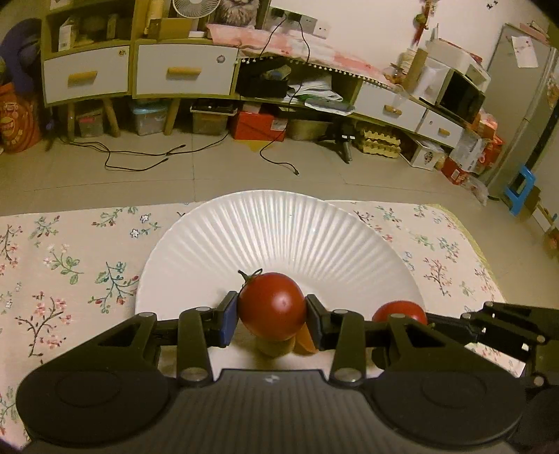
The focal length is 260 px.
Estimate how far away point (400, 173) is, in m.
1.245
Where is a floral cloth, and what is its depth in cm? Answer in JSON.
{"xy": [70, 268], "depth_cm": 16.6}
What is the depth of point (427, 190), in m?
1.215
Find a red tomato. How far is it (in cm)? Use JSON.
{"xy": [270, 305], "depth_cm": 12.8}
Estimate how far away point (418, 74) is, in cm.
96.0
